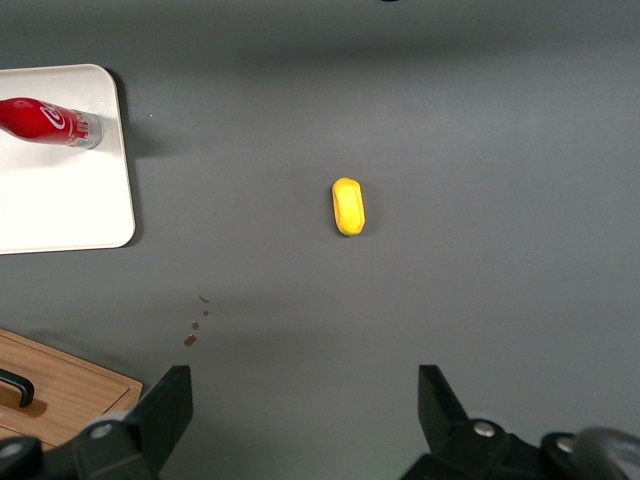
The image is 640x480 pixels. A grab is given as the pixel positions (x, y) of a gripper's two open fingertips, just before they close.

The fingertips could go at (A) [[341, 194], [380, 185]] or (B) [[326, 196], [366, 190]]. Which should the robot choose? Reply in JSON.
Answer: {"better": "B", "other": "finger_hits_object"}

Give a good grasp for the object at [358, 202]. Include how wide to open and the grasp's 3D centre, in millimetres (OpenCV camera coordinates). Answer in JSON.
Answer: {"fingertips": [[327, 208], [368, 203]], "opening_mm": 60, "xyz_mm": [34, -51, 566]}

